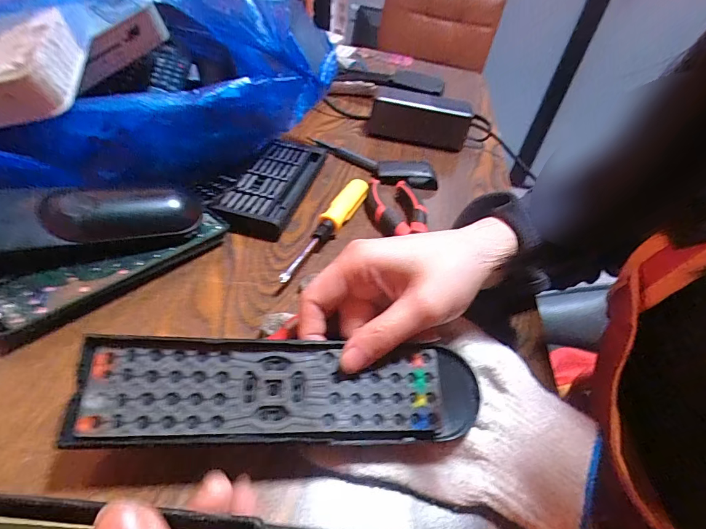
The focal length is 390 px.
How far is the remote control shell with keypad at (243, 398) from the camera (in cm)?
19.9
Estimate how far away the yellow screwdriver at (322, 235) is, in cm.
33.7
